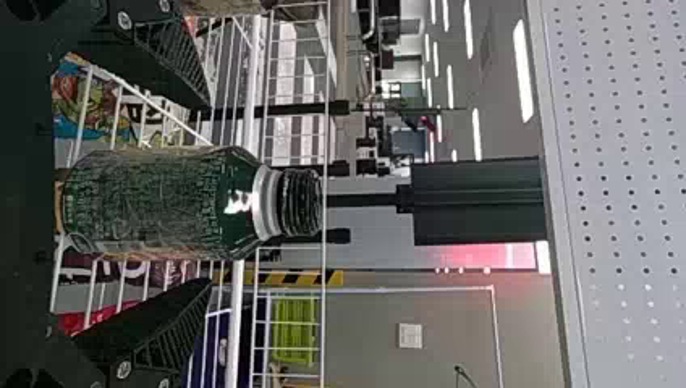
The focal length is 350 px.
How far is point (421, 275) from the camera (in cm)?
195.9
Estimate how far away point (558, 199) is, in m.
0.369
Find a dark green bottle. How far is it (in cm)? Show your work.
Pixel: (172, 204)
Endpoints: (191, 149), (191, 257)
Span in the image = 257 − 149 = 108 px
Real span ≈ 5.7 cm
Distance from the camera = focal length × real span / span in the image = 350 × 5.7 / 108 = 18.5 cm
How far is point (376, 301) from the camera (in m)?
1.961
